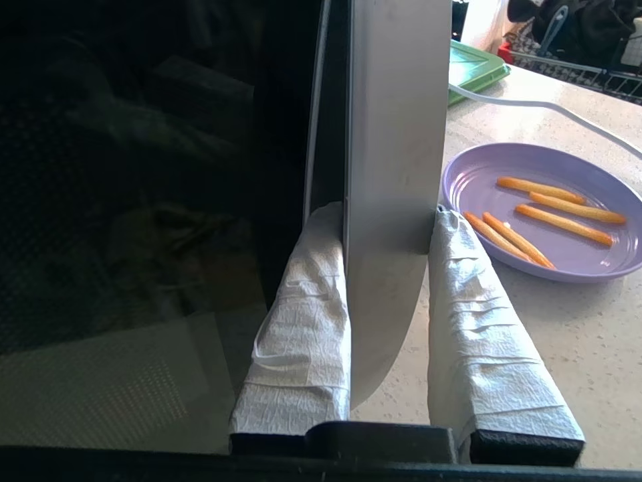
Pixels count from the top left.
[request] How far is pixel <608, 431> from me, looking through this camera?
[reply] ~10.6 inches
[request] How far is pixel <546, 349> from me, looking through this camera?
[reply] ~12.5 inches
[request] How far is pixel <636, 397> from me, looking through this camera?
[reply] ~11.4 inches
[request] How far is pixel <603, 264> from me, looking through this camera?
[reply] ~15.1 inches
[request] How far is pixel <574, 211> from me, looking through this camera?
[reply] ~17.1 inches
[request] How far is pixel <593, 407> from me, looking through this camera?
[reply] ~11.1 inches
